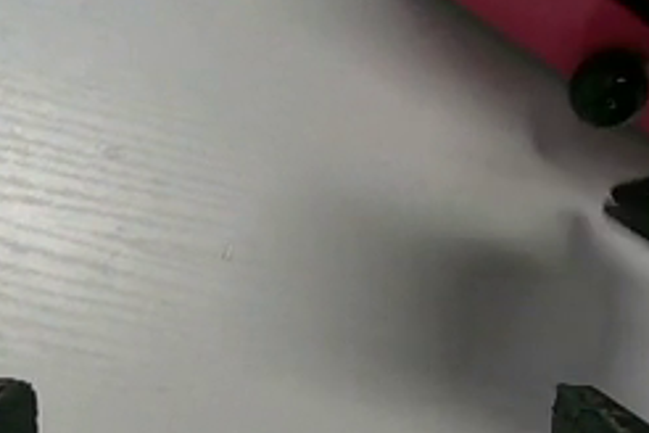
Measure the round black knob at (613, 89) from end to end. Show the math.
True size ≈ 2.8 cm
Opposite edges: (571, 89), (647, 89)
Apparent size = 647 - 571 = 76 px
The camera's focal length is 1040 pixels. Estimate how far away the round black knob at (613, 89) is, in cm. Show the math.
Distance = focal length · true size / apparent size = 1040 · 2.8 / 76 = 38.3 cm
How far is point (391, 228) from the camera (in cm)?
37.9
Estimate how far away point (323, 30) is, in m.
0.373
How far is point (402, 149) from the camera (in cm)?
38.5
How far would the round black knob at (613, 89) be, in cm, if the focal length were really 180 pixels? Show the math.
Distance = focal length · true size / apparent size = 180 · 2.8 / 76 = 6.6 cm
